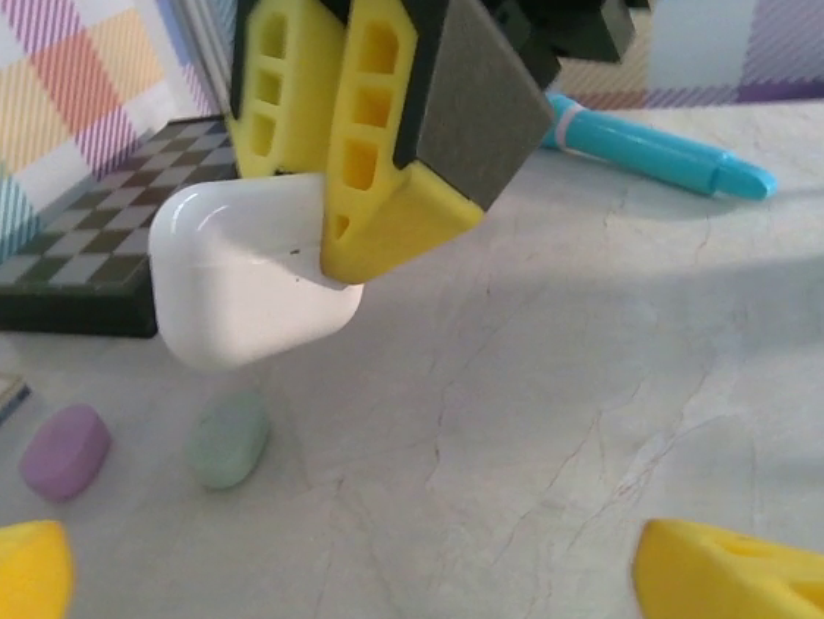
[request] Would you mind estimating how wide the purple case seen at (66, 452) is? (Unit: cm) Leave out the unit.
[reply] 4.6
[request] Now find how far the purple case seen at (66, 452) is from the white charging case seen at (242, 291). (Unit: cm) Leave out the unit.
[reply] 26.6
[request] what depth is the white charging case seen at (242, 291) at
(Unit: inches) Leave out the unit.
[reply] 5.0
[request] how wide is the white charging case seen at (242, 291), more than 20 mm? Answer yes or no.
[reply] Yes
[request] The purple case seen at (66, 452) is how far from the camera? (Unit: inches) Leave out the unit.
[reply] 13.3
